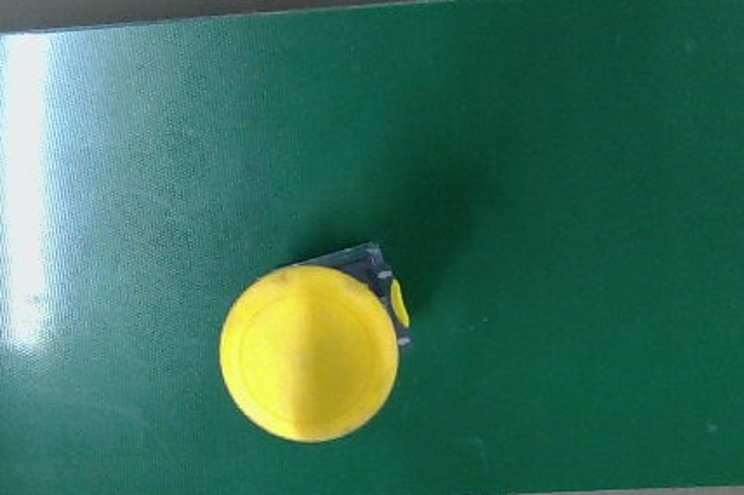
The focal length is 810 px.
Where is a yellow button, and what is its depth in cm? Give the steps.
Location: (310, 355)
Edges: (245, 290), (371, 416)
Span in the image = sqrt((371 - 245)**2 + (416 - 290)**2) = 178 px
Real span ~ 4.1 cm
Depth = focal length * real span / span in the image = 810 * 4.1 / 178 = 18.7 cm
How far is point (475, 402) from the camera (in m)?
0.25
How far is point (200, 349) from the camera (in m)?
0.25
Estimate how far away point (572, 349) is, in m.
0.24
